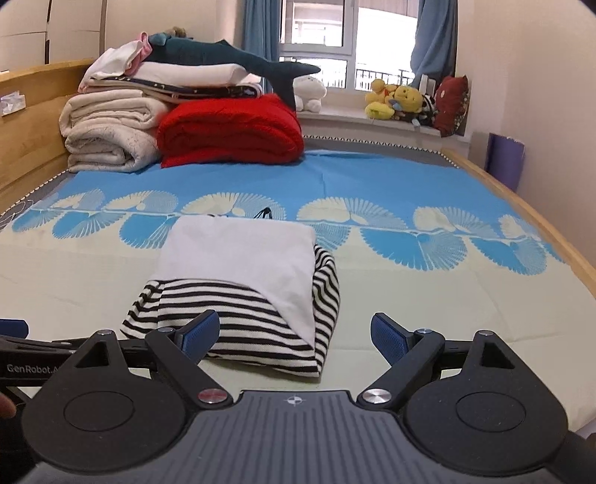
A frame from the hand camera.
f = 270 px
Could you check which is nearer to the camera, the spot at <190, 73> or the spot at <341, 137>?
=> the spot at <190, 73>
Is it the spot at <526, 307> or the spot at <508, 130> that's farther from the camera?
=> the spot at <508, 130>
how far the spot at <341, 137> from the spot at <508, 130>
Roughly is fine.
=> approximately 102 cm
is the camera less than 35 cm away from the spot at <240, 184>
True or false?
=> false
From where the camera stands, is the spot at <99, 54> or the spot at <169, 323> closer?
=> the spot at <169, 323>
